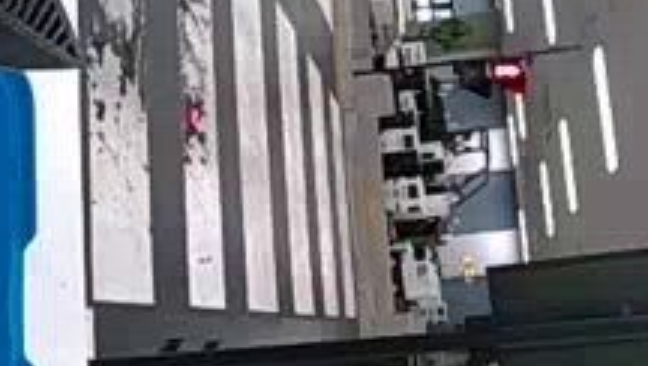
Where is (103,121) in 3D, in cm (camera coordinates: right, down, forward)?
(-72.5, -19.9, 216.3)

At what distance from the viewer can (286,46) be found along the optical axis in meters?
4.80

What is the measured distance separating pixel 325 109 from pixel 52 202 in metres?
5.49

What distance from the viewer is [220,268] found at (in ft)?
9.89

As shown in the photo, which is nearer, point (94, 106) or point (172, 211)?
point (94, 106)

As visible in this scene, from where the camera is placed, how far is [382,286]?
7.05 meters

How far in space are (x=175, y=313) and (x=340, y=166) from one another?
13.614ft

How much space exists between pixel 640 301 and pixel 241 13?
9.556 feet

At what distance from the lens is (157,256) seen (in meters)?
2.41

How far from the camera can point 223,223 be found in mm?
3121

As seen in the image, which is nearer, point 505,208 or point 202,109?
point 202,109

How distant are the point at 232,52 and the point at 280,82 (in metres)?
0.97

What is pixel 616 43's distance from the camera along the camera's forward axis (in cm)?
593.8

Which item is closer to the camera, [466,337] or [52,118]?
[52,118]

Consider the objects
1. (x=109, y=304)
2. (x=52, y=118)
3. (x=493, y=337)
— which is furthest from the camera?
(x=109, y=304)

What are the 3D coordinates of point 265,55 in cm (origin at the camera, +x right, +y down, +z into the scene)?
(-37.1, -79.7, 421.8)

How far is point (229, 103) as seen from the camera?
3441 millimetres

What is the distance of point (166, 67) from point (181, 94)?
0.520 ft

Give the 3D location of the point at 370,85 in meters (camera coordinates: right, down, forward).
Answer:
(0.494, -1.027, 7.114)

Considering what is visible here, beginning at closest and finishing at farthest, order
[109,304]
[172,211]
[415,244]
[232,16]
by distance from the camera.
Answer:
[109,304], [172,211], [232,16], [415,244]

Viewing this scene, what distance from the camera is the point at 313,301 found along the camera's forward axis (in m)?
4.72

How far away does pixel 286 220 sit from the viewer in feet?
13.90

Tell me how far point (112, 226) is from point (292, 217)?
2344mm
